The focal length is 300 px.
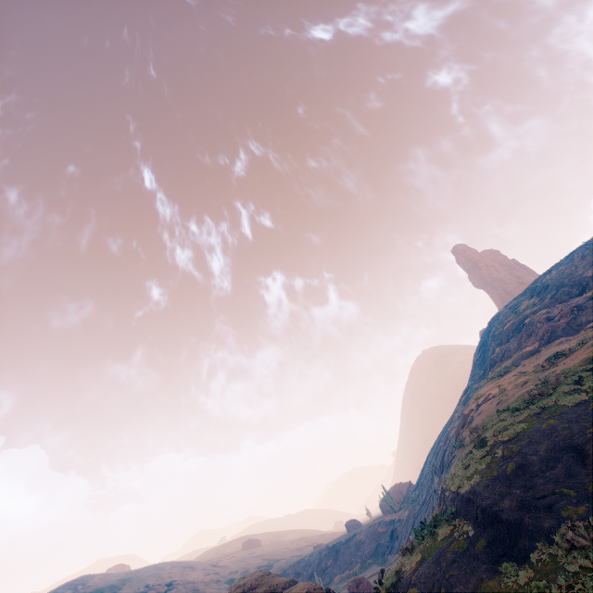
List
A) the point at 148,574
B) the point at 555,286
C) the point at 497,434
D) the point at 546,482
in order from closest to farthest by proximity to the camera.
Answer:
the point at 546,482 → the point at 497,434 → the point at 555,286 → the point at 148,574

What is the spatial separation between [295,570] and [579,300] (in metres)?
60.8

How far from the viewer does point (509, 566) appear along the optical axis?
32.1 feet

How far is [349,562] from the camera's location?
48406 millimetres

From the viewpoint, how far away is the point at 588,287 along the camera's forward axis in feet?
121

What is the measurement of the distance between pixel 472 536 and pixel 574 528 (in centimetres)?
385

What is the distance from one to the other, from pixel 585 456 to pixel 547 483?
1.84 m

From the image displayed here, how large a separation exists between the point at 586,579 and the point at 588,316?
32892 millimetres

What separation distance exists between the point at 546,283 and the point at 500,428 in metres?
43.3

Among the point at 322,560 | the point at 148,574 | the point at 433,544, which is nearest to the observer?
the point at 433,544

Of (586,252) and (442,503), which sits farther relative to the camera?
(586,252)

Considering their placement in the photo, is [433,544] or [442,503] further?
[442,503]

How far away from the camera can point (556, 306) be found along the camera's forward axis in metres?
37.5

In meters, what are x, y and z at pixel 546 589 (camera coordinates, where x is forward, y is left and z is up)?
(8.15, -6.86, -8.06)

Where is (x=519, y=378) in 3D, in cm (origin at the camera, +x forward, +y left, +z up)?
(2595, -1951, -718)

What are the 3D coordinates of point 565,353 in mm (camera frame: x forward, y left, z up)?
(25547, -23192, -4910)

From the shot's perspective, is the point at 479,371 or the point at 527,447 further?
the point at 479,371

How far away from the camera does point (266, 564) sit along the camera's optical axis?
63.6 metres

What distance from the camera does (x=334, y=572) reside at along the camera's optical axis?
48.4 meters

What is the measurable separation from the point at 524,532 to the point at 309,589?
1136cm

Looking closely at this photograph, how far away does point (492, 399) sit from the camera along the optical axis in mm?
25156

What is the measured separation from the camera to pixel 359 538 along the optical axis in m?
50.8

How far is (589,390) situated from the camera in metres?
14.8
